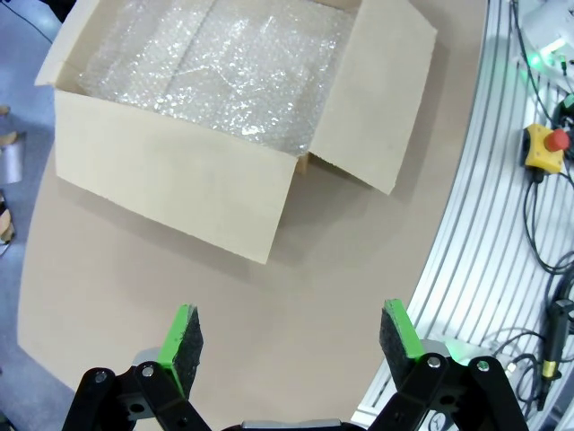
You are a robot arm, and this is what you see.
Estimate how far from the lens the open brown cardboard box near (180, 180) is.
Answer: Its depth is about 13.5 in.
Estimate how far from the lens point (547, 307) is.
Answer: Its depth is about 20.1 in.
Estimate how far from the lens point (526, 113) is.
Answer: Its depth is about 20.8 in.
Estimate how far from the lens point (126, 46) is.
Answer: Its depth is about 16.3 in.
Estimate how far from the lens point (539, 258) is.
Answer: Its depth is about 20.1 in.
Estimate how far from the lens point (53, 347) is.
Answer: Its depth is about 17.1 in.
